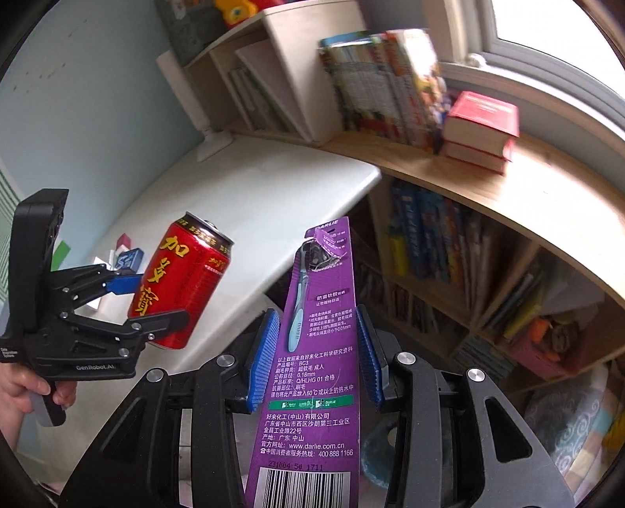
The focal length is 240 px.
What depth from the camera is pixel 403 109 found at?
0.307 metres

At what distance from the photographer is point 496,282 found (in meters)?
0.356

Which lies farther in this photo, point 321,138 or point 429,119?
point 321,138

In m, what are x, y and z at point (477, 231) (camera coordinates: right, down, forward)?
(0.258, -0.035, 0.315)

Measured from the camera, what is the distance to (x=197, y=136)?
2.290 ft

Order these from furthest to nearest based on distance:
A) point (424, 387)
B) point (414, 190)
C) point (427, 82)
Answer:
point (414, 190) > point (427, 82) > point (424, 387)

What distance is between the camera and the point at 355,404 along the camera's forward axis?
82 millimetres

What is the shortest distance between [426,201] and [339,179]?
197 millimetres

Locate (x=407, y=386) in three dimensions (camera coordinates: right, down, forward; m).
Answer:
(0.031, 0.043, 0.066)

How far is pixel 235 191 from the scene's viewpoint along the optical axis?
1.331ft

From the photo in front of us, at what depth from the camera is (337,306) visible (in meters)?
0.124

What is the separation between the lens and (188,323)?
0.543 ft

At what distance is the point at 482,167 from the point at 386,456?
0.802m

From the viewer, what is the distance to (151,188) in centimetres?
61.8

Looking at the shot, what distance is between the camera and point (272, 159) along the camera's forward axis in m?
0.436

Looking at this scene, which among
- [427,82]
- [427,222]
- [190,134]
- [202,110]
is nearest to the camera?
[427,82]

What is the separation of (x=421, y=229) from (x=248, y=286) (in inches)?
14.82

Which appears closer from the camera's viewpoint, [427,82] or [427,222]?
[427,82]

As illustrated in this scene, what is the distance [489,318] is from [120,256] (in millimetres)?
812

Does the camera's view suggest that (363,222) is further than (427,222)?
Yes

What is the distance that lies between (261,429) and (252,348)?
3.8cm

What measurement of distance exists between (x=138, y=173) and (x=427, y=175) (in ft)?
2.661

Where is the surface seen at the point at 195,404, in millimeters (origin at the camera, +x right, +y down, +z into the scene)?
(-34, 44, 55)
